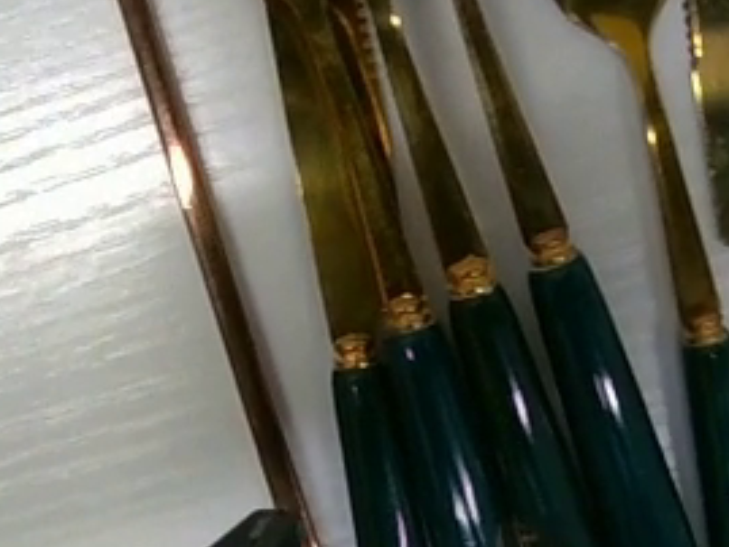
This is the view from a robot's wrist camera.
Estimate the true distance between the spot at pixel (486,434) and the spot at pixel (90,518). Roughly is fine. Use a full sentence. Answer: Measured in 3D, the distance from the spot at pixel (486,434) to the spot at pixel (90,518) is 72 mm.
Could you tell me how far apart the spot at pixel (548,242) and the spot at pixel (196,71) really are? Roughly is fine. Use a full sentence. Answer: The spot at pixel (548,242) and the spot at pixel (196,71) are 64 mm apart.
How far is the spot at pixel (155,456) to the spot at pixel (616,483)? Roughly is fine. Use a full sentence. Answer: The spot at pixel (155,456) and the spot at pixel (616,483) sit about 82 mm from each other.
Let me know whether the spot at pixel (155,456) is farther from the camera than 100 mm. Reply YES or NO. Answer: YES.
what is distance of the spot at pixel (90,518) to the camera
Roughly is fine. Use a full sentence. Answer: The spot at pixel (90,518) is at a depth of 190 mm.
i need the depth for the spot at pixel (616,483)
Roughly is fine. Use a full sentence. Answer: Seen from the camera, the spot at pixel (616,483) lies at a depth of 186 mm.
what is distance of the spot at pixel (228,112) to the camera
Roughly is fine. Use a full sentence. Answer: The spot at pixel (228,112) has a depth from the camera of 182 mm.
